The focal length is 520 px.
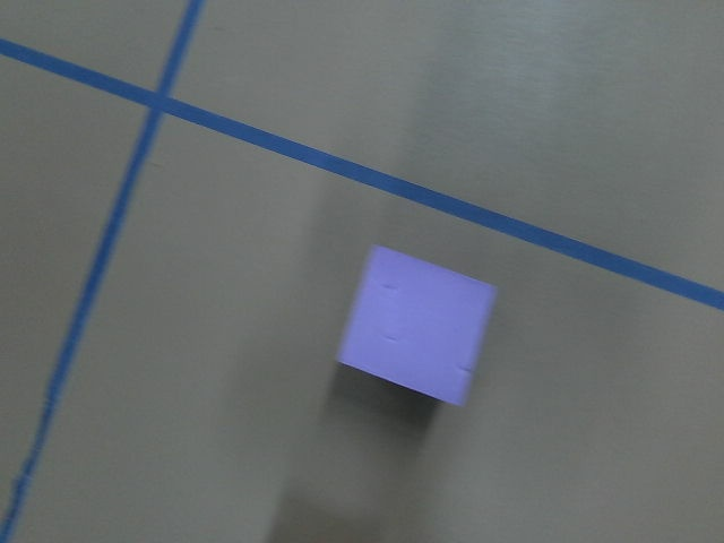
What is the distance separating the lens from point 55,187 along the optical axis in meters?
0.335

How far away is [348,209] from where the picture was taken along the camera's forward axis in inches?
12.39

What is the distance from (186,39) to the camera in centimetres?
33.2

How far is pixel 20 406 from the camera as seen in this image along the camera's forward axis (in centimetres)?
33.0

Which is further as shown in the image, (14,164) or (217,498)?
(14,164)

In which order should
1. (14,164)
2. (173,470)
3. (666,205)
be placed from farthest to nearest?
(14,164) > (173,470) > (666,205)

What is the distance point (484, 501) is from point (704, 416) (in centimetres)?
13.0

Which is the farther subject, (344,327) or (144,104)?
(144,104)

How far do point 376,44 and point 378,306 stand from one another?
0.168 meters

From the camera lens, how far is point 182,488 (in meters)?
0.316

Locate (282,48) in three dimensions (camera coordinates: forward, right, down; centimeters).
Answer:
(32.5, -5.0, -13.8)

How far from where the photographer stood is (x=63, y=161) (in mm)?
335

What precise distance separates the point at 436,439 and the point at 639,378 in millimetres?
119

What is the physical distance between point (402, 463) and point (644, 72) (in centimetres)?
26.7

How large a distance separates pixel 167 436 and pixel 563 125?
301 millimetres

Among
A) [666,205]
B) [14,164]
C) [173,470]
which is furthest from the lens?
[14,164]

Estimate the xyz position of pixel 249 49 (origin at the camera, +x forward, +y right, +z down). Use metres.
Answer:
(0.327, -0.071, -0.138)

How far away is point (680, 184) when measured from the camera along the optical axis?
296 mm

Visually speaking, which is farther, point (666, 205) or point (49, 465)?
point (49, 465)

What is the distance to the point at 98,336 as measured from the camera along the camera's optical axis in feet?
1.073

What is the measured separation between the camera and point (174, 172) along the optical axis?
32.7cm

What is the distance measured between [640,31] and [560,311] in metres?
0.170

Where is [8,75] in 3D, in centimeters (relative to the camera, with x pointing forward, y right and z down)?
(34.3, -23.4, -12.9)
